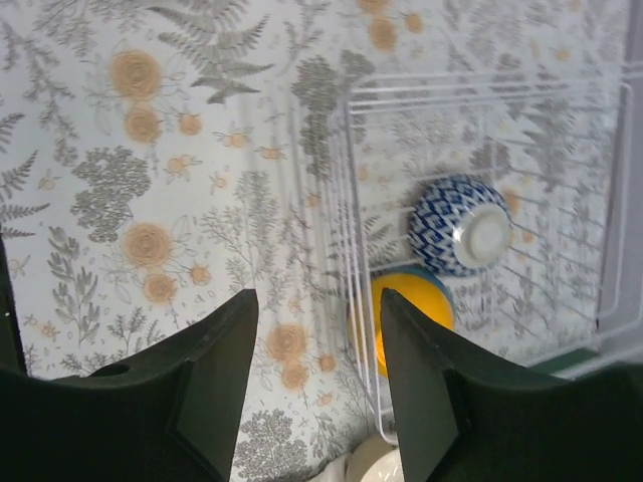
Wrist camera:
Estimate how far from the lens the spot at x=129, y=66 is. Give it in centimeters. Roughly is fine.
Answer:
33
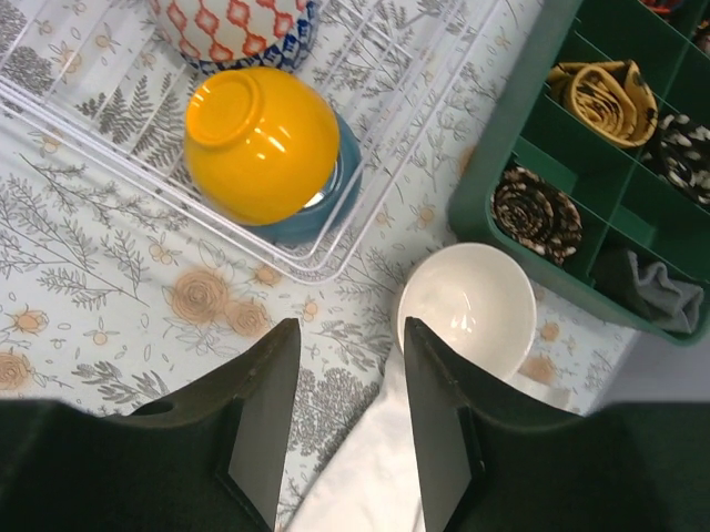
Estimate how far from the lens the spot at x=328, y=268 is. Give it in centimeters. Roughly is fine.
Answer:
37
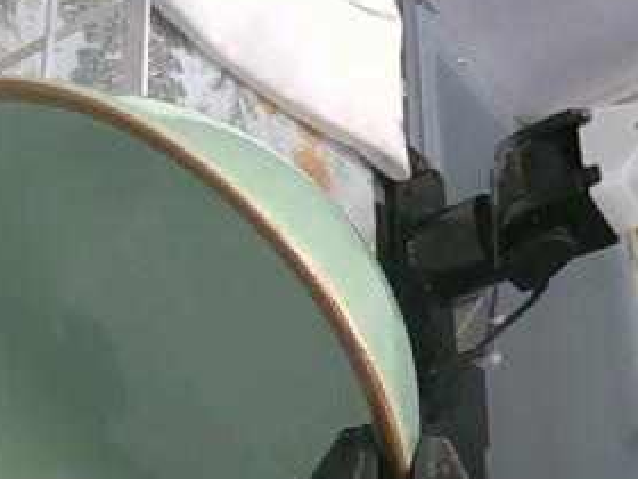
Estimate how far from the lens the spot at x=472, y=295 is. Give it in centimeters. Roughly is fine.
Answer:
62
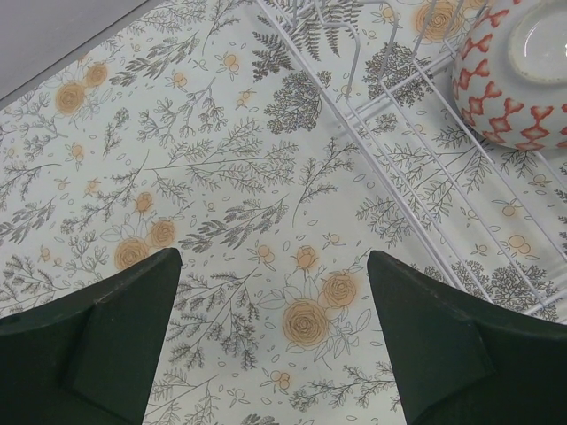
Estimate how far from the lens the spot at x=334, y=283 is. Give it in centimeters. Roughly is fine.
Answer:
29
